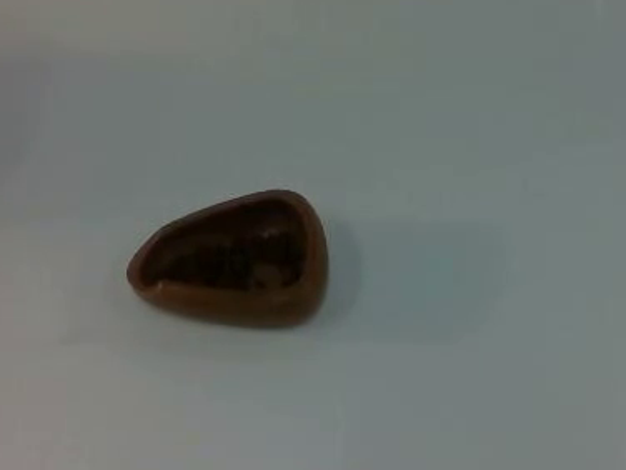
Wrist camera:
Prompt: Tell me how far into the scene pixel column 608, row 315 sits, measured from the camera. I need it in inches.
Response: about 18.6 in

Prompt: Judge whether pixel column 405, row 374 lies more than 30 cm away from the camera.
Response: yes

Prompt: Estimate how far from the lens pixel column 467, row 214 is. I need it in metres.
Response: about 0.525 m

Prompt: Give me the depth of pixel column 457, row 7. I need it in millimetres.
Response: about 647 mm

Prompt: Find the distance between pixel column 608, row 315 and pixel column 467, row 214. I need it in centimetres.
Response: about 9.4 cm

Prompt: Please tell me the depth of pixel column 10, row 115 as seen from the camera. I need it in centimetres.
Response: about 60.6 cm

